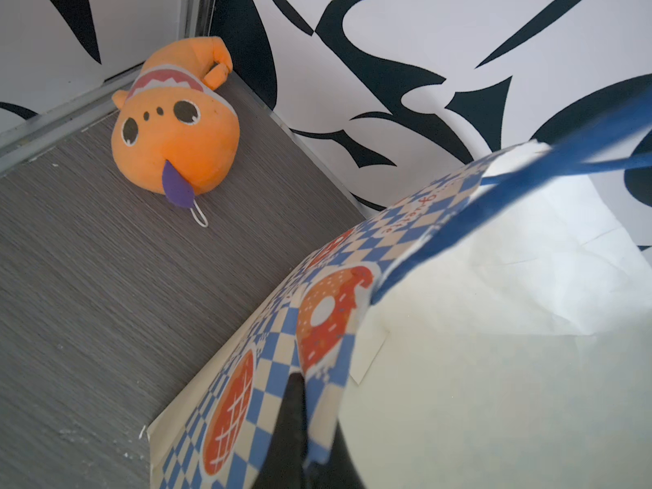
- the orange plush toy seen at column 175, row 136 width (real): 119 mm
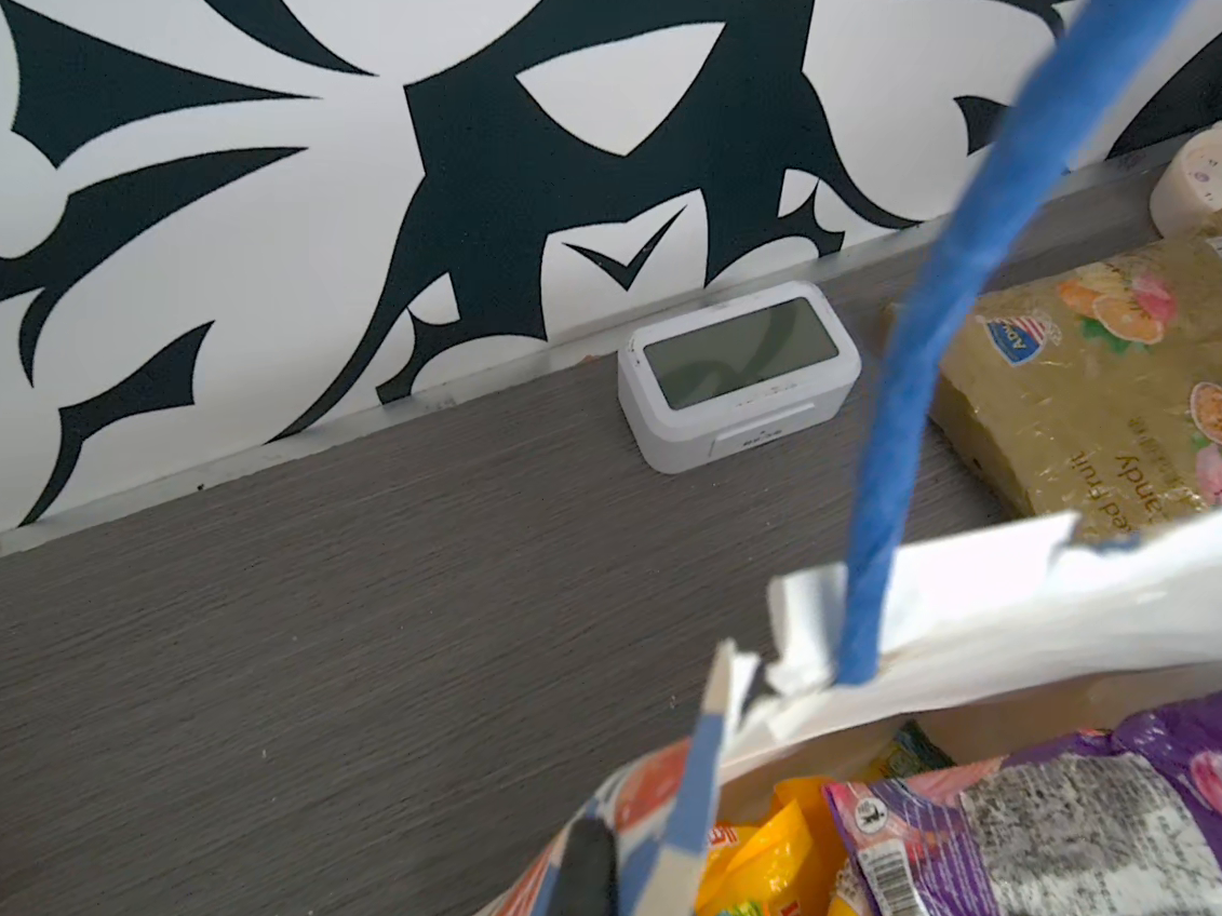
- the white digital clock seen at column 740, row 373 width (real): 85 mm
